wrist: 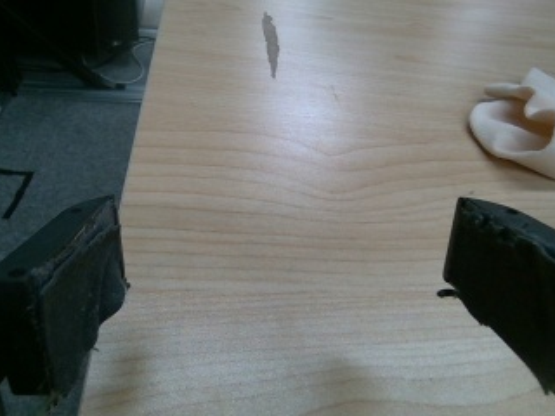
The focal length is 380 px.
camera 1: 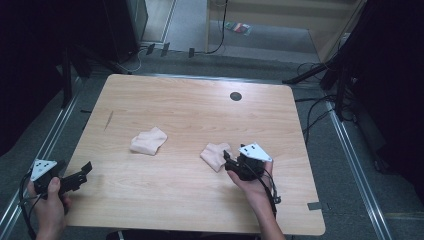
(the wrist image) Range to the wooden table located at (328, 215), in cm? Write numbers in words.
Sixteen centimetres
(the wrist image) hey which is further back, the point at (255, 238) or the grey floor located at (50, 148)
The grey floor located at (50, 148)
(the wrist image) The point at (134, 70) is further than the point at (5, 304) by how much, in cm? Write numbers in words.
One hundred thirty centimetres
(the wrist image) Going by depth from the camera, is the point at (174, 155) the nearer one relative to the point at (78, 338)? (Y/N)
N
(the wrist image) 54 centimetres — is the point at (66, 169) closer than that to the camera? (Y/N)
N
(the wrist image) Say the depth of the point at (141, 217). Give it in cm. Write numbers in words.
Fourteen centimetres
